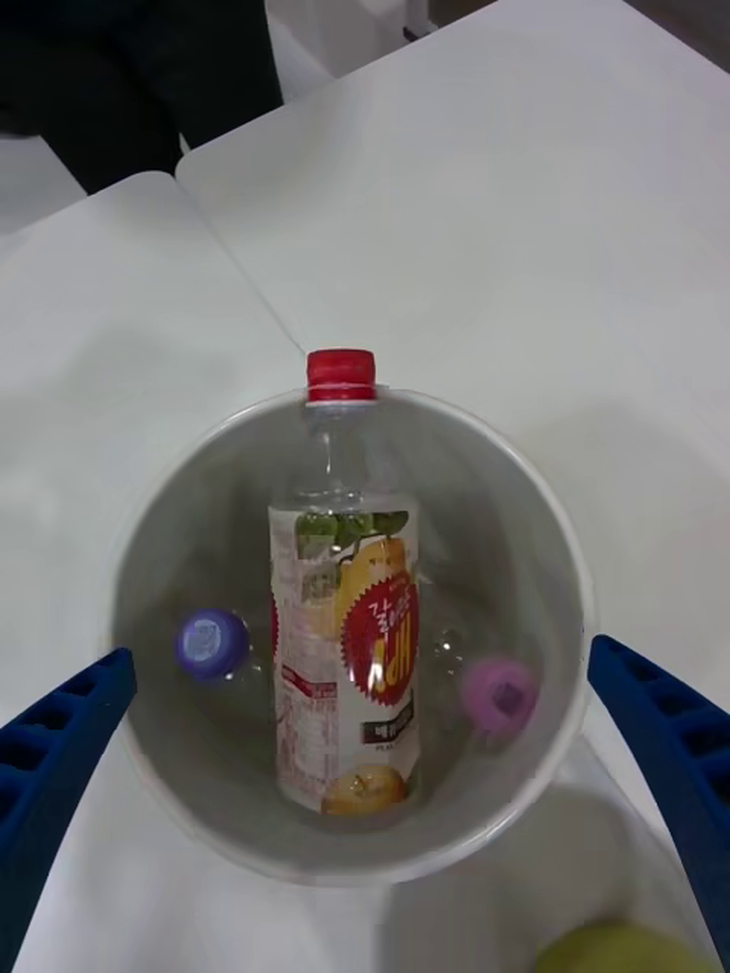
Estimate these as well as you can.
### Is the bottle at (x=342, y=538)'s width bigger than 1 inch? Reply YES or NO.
YES

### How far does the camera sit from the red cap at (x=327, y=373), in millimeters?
I'd estimate 257 millimeters.

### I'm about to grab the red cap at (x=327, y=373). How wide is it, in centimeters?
Probably around 2.9 centimeters.

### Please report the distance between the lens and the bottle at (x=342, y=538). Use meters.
0.244 meters.

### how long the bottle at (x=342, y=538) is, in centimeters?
Roughly 19.7 centimeters.

